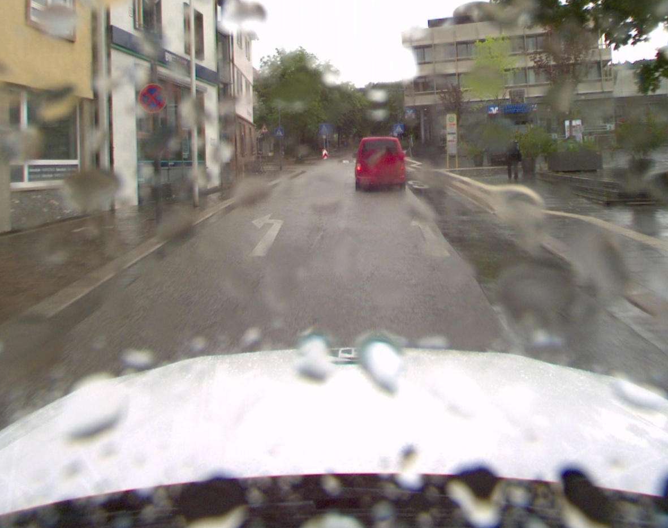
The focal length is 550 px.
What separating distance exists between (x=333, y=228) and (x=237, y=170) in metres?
16.5

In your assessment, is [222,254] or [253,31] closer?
[222,254]

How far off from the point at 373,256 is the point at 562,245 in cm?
286

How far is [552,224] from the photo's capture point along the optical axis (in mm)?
9839

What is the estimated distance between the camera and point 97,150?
45.1ft

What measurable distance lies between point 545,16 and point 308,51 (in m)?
62.8

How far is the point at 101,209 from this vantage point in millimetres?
14074

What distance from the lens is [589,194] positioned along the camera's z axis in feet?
44.4

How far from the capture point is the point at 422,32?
58493 mm

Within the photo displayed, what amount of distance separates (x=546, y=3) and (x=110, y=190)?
11166 mm

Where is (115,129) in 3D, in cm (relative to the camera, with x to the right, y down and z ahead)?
(-576, -347, 1420)

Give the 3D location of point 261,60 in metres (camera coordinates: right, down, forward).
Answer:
(-8.06, -22.04, 58.10)

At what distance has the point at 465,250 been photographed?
26.0 feet

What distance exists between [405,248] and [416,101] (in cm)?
5562

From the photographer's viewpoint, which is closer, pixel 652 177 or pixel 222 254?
pixel 222 254

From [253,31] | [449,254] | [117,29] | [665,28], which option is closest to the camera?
[449,254]

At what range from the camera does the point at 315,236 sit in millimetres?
9309

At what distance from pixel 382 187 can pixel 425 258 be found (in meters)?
12.5

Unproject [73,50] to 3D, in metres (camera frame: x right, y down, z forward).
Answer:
(-6.27, -5.01, 12.57)

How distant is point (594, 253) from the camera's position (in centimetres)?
732

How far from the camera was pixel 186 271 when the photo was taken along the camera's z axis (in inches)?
275

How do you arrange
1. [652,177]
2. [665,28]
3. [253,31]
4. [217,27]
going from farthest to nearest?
[253,31] → [217,27] → [652,177] → [665,28]
